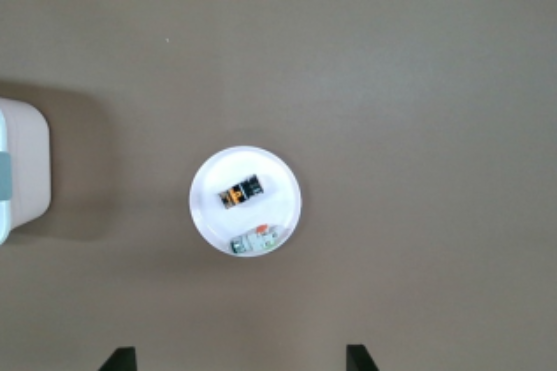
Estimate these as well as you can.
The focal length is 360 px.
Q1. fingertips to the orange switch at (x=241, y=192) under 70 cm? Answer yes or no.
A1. Yes

